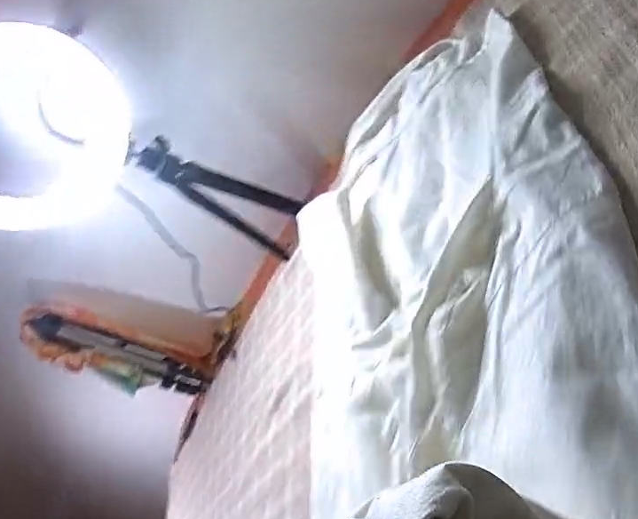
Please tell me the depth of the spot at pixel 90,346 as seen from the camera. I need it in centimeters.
~83.4 centimeters
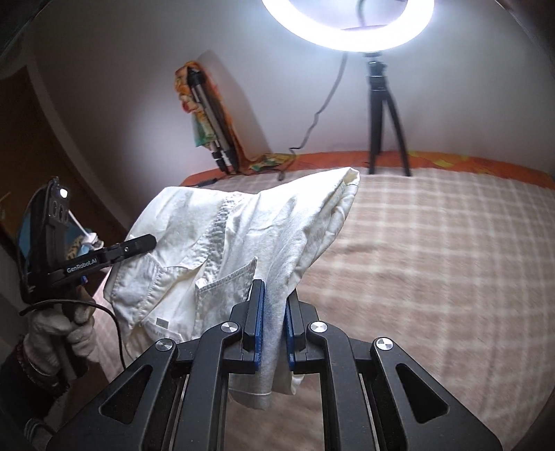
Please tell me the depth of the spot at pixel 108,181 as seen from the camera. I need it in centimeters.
~116.8 centimeters
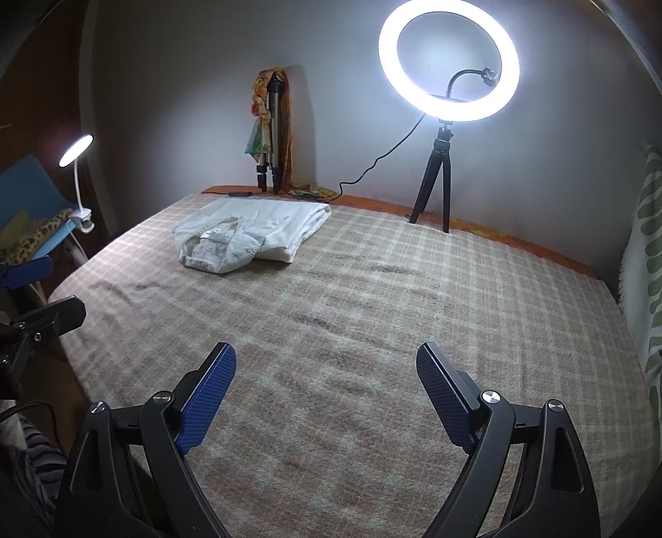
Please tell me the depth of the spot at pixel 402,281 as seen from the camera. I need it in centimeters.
~35.0 centimeters
